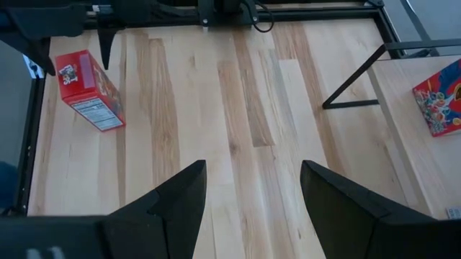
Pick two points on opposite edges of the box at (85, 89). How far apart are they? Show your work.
Actual size ≈ 13.0 cm
Endpoints: (60, 55), (113, 127)
Size in the image = √((113 − 60)² + (127 − 55)²) = 89 px
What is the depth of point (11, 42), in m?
0.230
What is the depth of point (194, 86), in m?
0.457
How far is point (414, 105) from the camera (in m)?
0.314
